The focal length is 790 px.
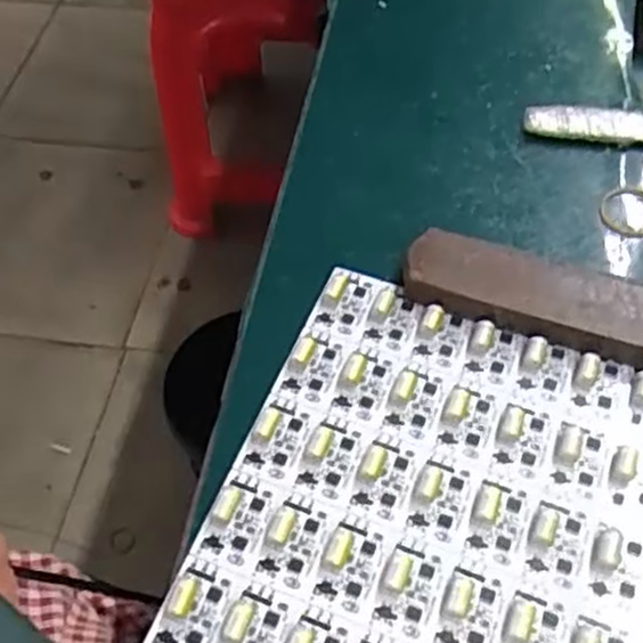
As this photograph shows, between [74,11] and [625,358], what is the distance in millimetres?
1600

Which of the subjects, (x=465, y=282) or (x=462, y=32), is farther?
(x=462, y=32)

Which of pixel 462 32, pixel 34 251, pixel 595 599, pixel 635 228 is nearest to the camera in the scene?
pixel 595 599

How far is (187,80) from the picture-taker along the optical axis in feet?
3.498

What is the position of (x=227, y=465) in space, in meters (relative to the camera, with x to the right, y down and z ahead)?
(-0.036, 0.056, 0.310)

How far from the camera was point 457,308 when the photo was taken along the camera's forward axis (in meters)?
0.334

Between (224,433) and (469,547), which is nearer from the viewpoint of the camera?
(469,547)

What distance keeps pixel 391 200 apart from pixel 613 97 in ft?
0.456

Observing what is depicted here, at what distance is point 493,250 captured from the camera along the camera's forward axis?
338 mm

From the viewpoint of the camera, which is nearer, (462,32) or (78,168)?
(462,32)

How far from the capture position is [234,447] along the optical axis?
0.315 metres

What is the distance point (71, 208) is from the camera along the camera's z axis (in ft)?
4.712

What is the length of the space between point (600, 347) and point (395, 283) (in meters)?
0.092

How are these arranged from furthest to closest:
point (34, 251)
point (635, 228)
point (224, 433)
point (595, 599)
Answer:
point (34, 251)
point (635, 228)
point (224, 433)
point (595, 599)

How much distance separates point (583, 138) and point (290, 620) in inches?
10.39

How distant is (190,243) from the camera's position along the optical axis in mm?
1223

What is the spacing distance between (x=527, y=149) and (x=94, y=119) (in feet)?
4.000

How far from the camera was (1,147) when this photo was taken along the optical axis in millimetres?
1512

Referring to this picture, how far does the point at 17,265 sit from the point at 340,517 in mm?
1224

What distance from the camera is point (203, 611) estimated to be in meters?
0.283

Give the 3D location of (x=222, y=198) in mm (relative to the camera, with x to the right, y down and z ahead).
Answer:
(-144, -180, 1158)

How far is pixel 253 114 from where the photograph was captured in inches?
49.31

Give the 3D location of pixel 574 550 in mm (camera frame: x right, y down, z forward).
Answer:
(91, 82, 284)
